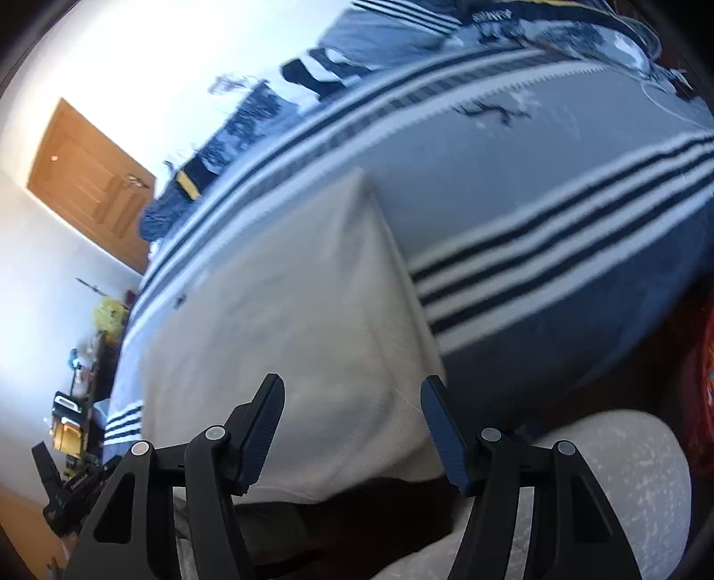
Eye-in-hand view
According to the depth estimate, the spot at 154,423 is 12.3 in from the camera.
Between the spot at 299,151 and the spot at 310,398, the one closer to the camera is the spot at 310,398.
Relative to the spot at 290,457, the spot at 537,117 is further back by 1.4 in.
